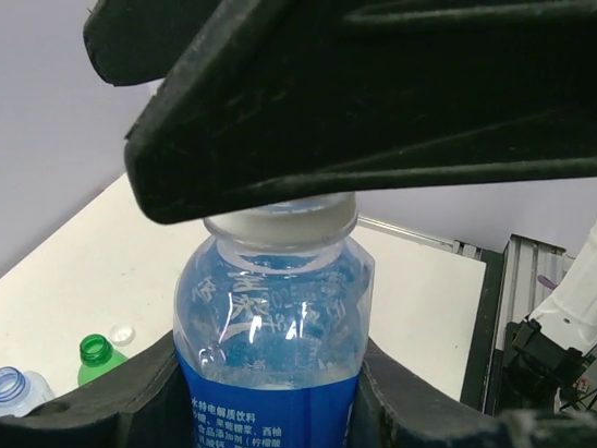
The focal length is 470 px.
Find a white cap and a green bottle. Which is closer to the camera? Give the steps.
White cap: at (305, 222), depth ~ 9.0 cm
Green bottle: at (99, 356), depth ~ 47.1 cm
Compare the depths: 9.0 < 47.1
Closer: white cap
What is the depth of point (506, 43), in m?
0.065
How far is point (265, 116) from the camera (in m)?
0.061
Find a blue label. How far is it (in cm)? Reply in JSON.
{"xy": [269, 433], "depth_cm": 9.2}
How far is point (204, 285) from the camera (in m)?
0.099
